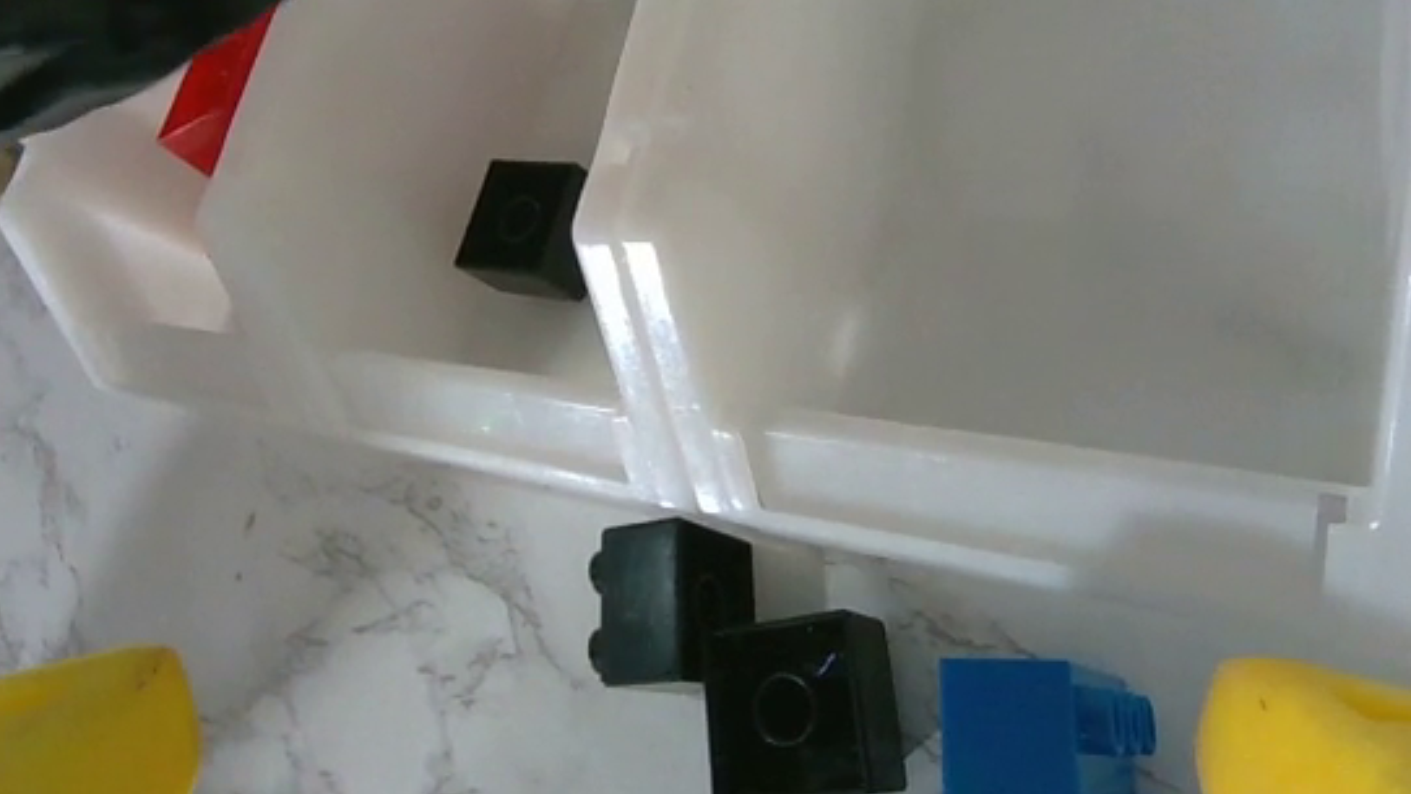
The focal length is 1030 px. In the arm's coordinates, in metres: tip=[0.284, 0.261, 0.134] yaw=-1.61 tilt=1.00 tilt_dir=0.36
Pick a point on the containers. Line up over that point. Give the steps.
Containers: pixel (1032, 462)
Where the gripper would land: (955, 749)
Error right in the picture ≈ 0.016 m
Error up in the picture ≈ 0.042 m
Picture right, in the arm's axes = (cos(yaw), sin(yaw)) = (cos(-1.61), sin(-1.61)) = (-0.039, -0.999)
Picture up, in the arm's axes = (-sin(yaw), cos(yaw)) = (0.999, -0.039)
Move = error right * picture right + error up * picture up = 0.016 * (-0.039, -0.999) + 0.042 * (0.999, -0.039) = (0.041, -0.018) m
Target = tip + move = (0.284, 0.261) + (0.041, -0.018) = (0.325, 0.243) m
Length of the move = sqrt(0.041^2 + (-0.018)^2) = 0.045 m
Lined up already (within 0.02 m)? 0.045 >= 0.02, so no
